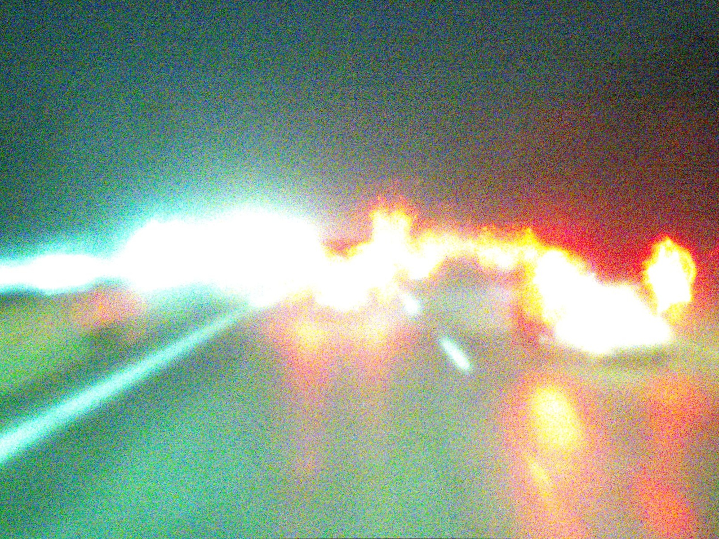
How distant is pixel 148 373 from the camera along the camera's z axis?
705 inches

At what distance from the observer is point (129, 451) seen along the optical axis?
11089 millimetres

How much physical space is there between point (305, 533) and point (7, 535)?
155 centimetres

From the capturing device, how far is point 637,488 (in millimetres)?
9679

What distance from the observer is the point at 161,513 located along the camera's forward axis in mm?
8607

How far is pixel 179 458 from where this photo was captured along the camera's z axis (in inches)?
430

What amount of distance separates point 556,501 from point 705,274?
9.54 m

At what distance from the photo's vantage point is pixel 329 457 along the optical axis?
1099 centimetres

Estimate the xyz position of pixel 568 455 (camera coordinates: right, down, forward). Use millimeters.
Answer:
(1477, 1307, 10890)

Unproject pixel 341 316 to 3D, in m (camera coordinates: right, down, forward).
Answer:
(-0.33, 0.88, 29.05)

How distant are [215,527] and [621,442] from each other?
447cm

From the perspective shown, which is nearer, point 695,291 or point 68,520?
point 68,520

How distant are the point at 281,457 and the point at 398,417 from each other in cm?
290

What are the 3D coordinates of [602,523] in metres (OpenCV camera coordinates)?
(1.34, 1.38, 8.45)

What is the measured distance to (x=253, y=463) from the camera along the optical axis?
34.9 ft

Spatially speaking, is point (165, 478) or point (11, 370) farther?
point (11, 370)

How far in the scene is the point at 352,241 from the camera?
29017 millimetres

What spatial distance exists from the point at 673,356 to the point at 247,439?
26.5ft

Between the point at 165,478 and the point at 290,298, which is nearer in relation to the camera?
the point at 165,478

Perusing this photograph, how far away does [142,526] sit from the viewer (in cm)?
835

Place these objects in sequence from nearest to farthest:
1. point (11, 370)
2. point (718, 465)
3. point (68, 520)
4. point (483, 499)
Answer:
point (68, 520) → point (483, 499) → point (718, 465) → point (11, 370)

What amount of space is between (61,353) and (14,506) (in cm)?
931

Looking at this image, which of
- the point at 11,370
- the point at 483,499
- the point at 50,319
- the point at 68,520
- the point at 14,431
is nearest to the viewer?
the point at 68,520
